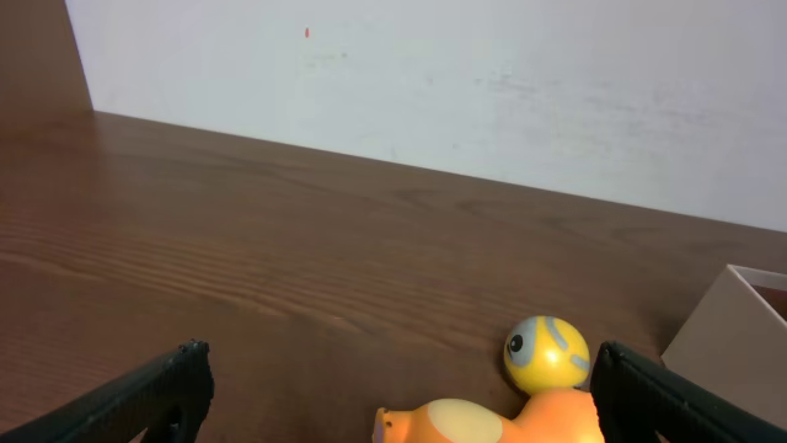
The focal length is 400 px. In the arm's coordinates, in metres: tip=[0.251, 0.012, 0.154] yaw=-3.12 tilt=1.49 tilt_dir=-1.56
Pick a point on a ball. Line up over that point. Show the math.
Ball: pixel (545, 350)
Going straight down, the gripper lands: below the picture
Error right in the picture ~ 0.117 m
Error up in the picture ~ 0.120 m
Picture right, in the arm's axes = (cos(yaw), sin(yaw)) = (cos(-3.12), sin(-3.12)) = (-1.000, -0.022)
Picture up, in the arm's axes = (-sin(yaw), cos(yaw)) = (0.022, -1.000)
Move = error right * picture right + error up * picture up = 0.117 * (-1.000, -0.022) + 0.120 * (0.022, -1.000) = (-0.114, -0.123) m
New position = tip + move = (0.251, 0.012) + (-0.114, -0.123) = (0.137, -0.111) m
Distance to move = sqrt((-0.114)**2 + (-0.123)**2) = 0.168 m
Lined up to begin with (within 0.02 m)? 0.168 >= 0.02, so no
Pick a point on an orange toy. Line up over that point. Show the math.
Orange toy: pixel (558, 419)
Going straight down, the gripper lands: below the picture
Error right in the picture ~ 0.104 m
Error up in the picture ~ 0.065 m
Picture right, in the arm's axes = (cos(yaw), sin(yaw)) = (cos(-3.12), sin(-3.12)) = (-1.000, -0.022)
Picture up, in the arm's axes = (-sin(yaw), cos(yaw)) = (0.022, -1.000)
Move = error right * picture right + error up * picture up = 0.104 * (-1.000, -0.022) + 0.065 * (0.022, -1.000) = (-0.103, -0.067) m
New position = tip + move = (0.251, 0.012) + (-0.103, -0.067) = (0.148, -0.055) m
Distance to move = sqrt((-0.103)**2 + (-0.067)**2) = 0.123 m
Lined up to begin with (within 0.02 m)? 0.123 >= 0.02, so no
